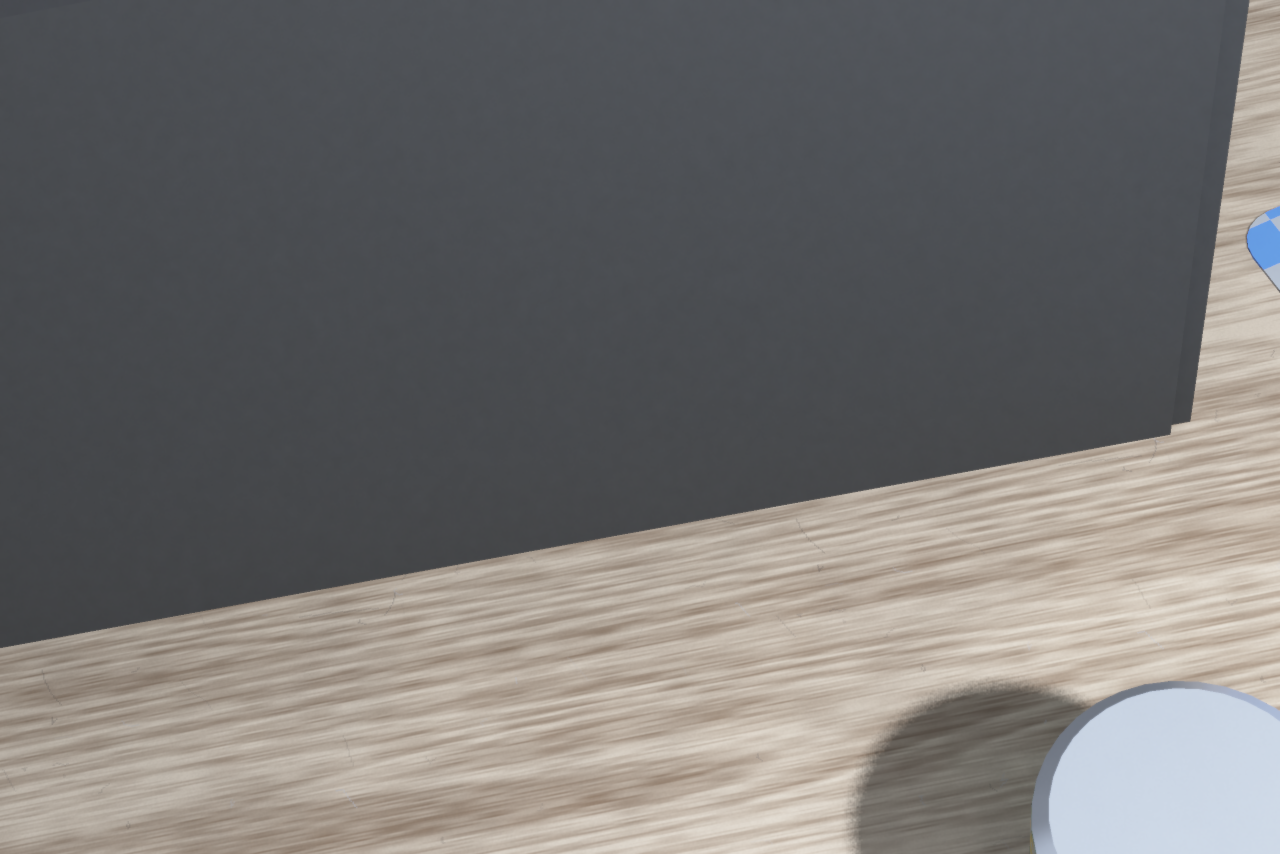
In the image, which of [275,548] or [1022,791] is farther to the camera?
[275,548]

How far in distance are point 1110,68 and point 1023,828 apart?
8.77 inches

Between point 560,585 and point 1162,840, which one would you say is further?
point 560,585

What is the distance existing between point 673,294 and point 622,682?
0.138 metres

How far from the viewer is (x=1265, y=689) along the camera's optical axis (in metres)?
0.637

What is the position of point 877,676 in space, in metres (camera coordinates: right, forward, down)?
(0.073, 0.656, 0.076)

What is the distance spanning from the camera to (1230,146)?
0.748 meters

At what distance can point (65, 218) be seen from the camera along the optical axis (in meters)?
0.537

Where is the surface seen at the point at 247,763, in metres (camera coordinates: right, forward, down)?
(-0.122, 0.669, 0.105)

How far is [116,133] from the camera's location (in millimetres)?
514

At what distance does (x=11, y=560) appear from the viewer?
66.2 centimetres

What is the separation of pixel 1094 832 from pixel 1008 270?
0.172m

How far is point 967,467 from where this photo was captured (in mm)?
689

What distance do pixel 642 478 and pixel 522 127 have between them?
0.168 m

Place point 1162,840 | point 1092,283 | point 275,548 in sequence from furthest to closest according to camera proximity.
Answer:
point 275,548
point 1092,283
point 1162,840

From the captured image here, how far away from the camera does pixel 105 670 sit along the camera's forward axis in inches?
27.35

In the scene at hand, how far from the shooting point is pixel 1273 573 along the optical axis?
25.86 inches

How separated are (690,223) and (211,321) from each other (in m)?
0.131

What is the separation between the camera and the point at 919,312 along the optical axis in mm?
616

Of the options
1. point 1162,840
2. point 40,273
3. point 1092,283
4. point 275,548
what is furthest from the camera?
point 275,548

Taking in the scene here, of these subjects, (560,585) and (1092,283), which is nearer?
(1092,283)

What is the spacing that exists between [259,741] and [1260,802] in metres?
0.314

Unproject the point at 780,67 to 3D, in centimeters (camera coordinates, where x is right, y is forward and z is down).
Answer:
(3.4, 52.5, -8.8)
